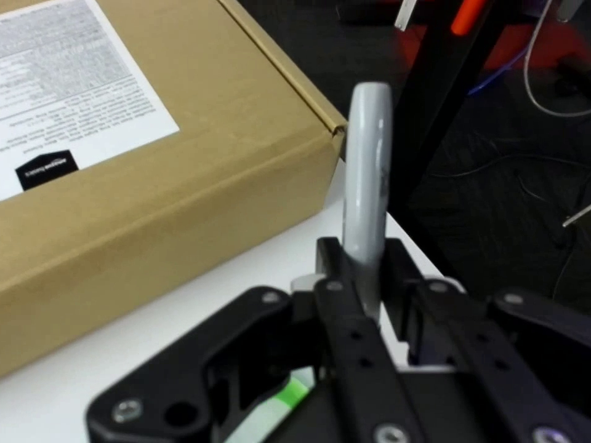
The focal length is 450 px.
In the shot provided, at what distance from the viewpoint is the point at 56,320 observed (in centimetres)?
22.7

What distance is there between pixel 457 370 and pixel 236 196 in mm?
166

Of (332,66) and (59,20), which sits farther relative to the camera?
(332,66)

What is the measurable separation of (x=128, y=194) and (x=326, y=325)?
15.3cm

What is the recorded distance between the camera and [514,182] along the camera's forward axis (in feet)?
3.904

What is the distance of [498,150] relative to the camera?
1241 millimetres

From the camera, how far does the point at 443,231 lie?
1096mm

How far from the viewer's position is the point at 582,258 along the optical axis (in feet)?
3.610

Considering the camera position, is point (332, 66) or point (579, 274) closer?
point (579, 274)

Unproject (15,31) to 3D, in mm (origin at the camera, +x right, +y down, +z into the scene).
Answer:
(-170, -116, 269)

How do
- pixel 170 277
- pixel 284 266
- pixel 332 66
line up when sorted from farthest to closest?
1. pixel 332 66
2. pixel 284 266
3. pixel 170 277

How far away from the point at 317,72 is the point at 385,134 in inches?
48.66

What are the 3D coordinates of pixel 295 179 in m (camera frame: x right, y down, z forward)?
(0.000, -0.025, 0.266)

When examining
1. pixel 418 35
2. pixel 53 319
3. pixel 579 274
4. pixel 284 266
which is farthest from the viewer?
pixel 418 35

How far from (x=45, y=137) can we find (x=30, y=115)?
19mm

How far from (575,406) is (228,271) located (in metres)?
0.218

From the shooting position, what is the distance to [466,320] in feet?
0.352

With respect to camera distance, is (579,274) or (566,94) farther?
(566,94)

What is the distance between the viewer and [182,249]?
0.250 m

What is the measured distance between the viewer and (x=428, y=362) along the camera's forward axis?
0.409 ft

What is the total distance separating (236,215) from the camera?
10.16 inches

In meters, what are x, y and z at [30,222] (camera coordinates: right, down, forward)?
(-0.124, 0.000, 0.207)

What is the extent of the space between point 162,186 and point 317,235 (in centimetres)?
12.7
